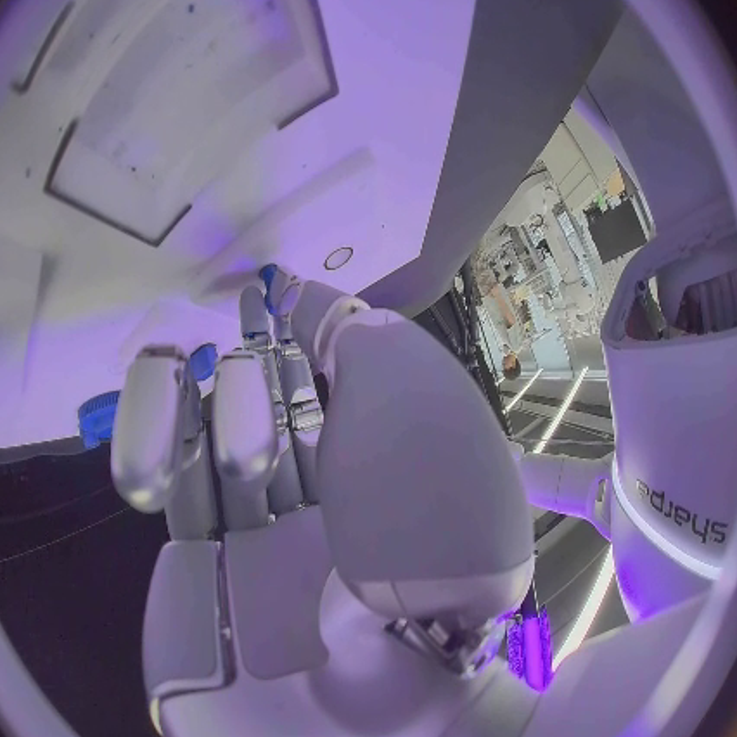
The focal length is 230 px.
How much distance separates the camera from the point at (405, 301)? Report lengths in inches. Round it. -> 17 in.
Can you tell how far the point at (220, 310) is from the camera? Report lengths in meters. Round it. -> Its depth is about 0.13 m.
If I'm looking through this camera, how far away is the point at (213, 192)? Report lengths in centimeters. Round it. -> I'd estimate 6 cm.
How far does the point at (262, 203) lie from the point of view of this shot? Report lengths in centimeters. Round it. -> Roughly 8 cm.
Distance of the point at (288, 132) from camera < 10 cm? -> yes
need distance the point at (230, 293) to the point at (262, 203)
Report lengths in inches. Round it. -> 2 in
